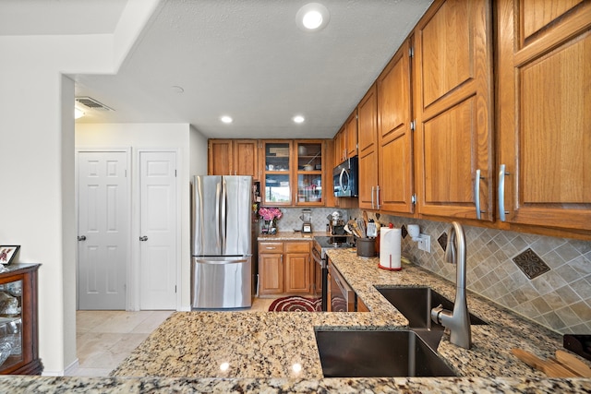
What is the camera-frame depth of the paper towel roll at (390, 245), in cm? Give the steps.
Edge pixels: (390, 227), (389, 270)
Real size parallel to the image plane: about 31.5 cm
Size in pixels = sqrt((390 - 389)^2 + (270 - 227)^2) = 43 px
Focal length: about 230 px
Depth = focal length * real size / size in pixels = 230 * 31.5 / 43 = 168.5 cm
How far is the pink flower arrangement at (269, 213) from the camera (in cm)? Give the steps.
Edge pixels: (258, 213), (282, 214)
Real size parallel to the image plane: about 38.8 cm
Size in pixels = sqrt((282 - 258)^2 + (214 - 213)^2) = 24 px
Depth = focal length * real size / size in pixels = 230 * 38.8 / 24 = 371.8 cm
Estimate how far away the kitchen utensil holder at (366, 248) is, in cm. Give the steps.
Edge pixels: (355, 245), (375, 245)
Real size parallel to the image plane: about 18.5 cm
Size in pixels = 375 - 355 = 20 px
Depth = focal length * real size / size in pixels = 230 * 18.5 / 20 = 212.8 cm
